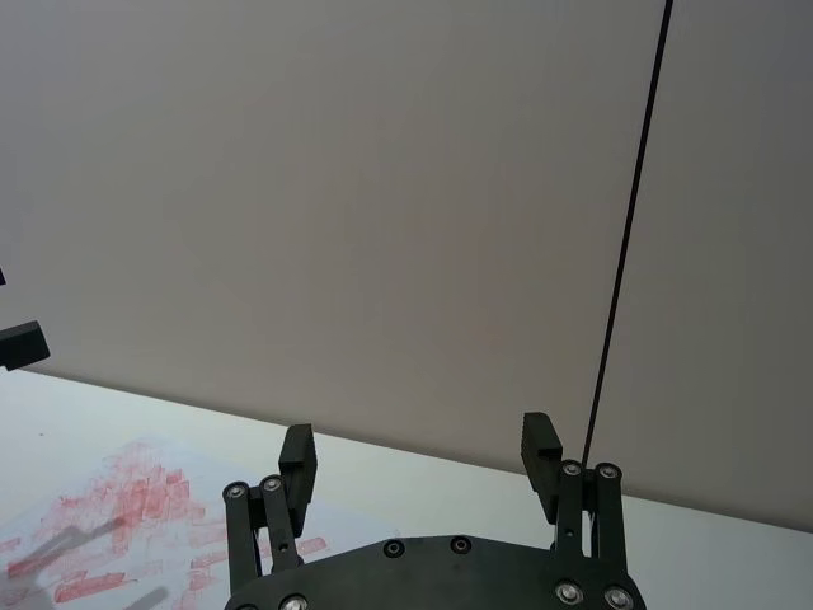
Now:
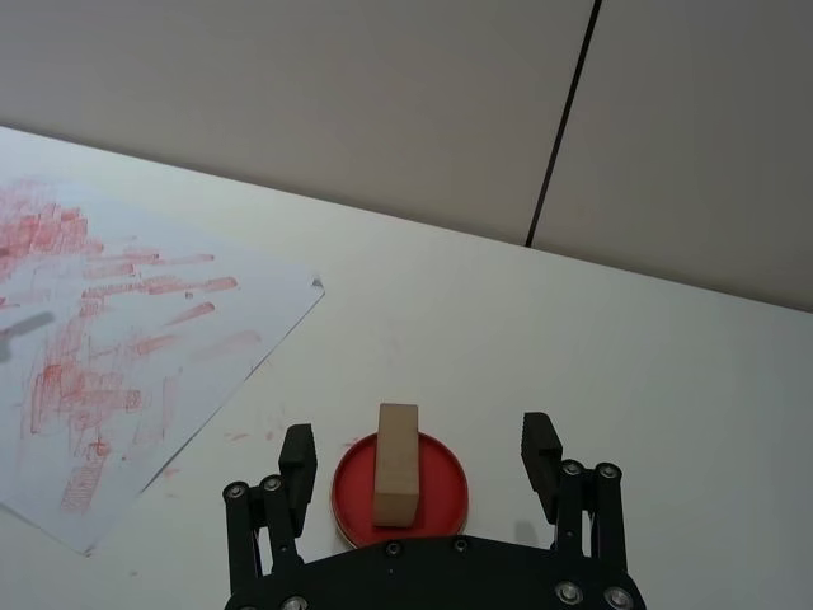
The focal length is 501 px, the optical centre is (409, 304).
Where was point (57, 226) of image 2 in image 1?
[164, 490]
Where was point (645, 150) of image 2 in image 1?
[674, 400]
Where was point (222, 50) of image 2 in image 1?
[308, 329]
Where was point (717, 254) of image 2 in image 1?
[760, 488]
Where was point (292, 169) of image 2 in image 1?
[361, 419]
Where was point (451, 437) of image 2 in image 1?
out of view
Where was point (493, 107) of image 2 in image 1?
[537, 369]
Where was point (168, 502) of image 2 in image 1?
out of view
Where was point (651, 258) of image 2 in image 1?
[697, 492]
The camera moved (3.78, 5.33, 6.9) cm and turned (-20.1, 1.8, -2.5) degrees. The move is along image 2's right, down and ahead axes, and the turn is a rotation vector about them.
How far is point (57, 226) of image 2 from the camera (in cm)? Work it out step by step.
Match in image 1: (164, 490)
Lens distortion: small
With the camera's turn undone = (164, 490) rotated by (20.1, -1.8, 2.5) degrees = (156, 297)
Shift in x = 156 - 57 = 99 px
Pixels from centre = 156 - 409 = -253 px
Depth = (focal length · move right - pixels from centre · move ahead) / shift = (501 · 3.78 - (-253) · 6.9) / 99 = (1893.78 - (-1745.7)) / 99 = 3639.48 / 99 = 36.8 cm
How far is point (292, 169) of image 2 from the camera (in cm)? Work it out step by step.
Match in image 1: (361, 419)
Lens distortion: small
With the camera's turn undone = (361, 419) rotated by (20.1, -1.8, 2.5) degrees = (345, 239)
Shift in y = 239 - 169 = 70 px
Pixels from centre = 239 - 304 = -65 px
Depth = (focal length · move down - pixels from centre · move ahead) / shift = (501 · 5.33 - (-65) · 6.9) / 70 = (2670.33 - (-448.5)) / 70 = 3118.83 / 70 = 44.6 cm
